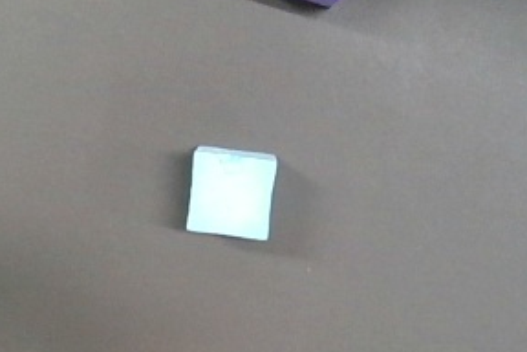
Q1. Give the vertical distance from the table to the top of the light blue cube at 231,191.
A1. It reaches 43 millimetres.

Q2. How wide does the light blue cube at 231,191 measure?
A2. Somewhere near 61 millimetres.

